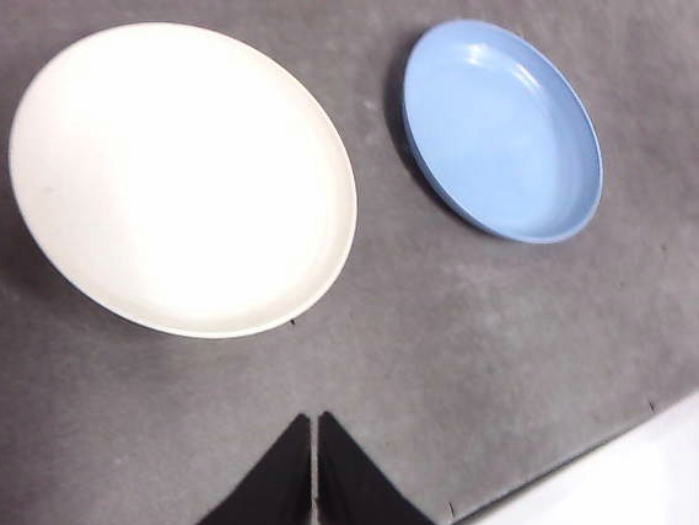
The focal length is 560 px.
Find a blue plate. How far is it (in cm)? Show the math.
Pixel: (503, 129)
Opposite edges: (427, 30), (570, 236)
Size in pixels = sqrt((570 - 427)^2 + (236 - 30)^2) = 251 px
Physical size: about 20.3 cm
Distance from the camera = focal length * physical size / size in pixels = 560 * 20.3 / 251 = 45.3 cm
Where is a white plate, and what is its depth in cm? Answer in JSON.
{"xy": [184, 176], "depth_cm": 34.7}
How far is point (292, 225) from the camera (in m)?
0.365
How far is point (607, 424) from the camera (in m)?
0.442
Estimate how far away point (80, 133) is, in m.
0.319
